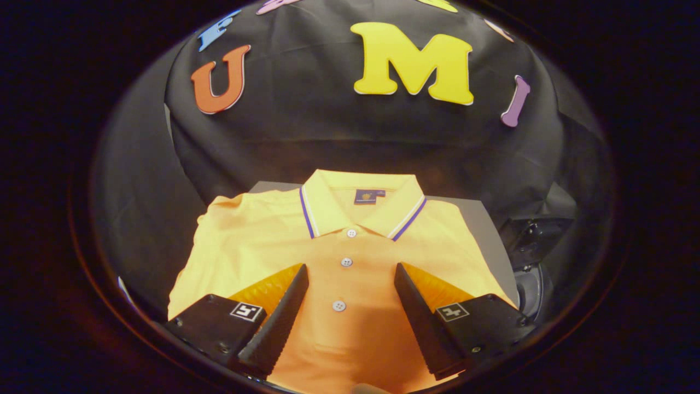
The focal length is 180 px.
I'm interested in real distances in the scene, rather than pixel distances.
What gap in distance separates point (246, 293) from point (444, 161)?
63.3 centimetres

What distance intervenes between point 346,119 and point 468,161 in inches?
18.06

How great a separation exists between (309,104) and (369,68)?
0.198 meters

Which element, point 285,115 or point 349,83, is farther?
point 285,115

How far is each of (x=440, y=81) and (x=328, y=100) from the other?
31.6 centimetres

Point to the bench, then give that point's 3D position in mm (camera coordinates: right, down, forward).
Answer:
(480, 219), at (150, 27, 169)

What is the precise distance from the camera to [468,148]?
0.493 meters

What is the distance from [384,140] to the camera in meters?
0.487

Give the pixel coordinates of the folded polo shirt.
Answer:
(339, 257)

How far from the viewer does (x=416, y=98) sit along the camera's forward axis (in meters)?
0.379

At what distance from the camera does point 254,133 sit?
45.8cm

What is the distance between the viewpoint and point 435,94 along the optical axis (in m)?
0.361

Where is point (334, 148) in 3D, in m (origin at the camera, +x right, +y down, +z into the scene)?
(-0.060, -0.176, 0.506)

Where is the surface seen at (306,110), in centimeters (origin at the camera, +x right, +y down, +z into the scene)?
(-13.3, -28.1, 41.4)

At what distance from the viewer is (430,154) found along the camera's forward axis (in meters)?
0.517

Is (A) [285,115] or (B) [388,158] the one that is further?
(B) [388,158]

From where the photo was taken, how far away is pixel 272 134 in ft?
1.527

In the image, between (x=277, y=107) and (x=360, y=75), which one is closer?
(x=360, y=75)

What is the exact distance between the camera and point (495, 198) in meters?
0.641
